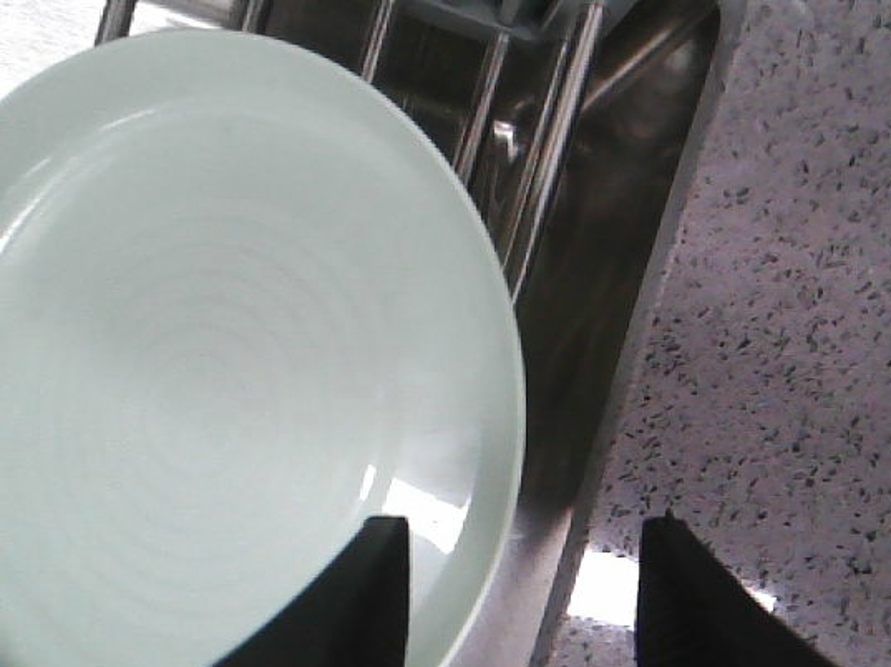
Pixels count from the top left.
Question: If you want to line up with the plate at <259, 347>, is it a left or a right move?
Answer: Left.

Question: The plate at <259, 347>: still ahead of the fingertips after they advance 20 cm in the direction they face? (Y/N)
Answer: N.

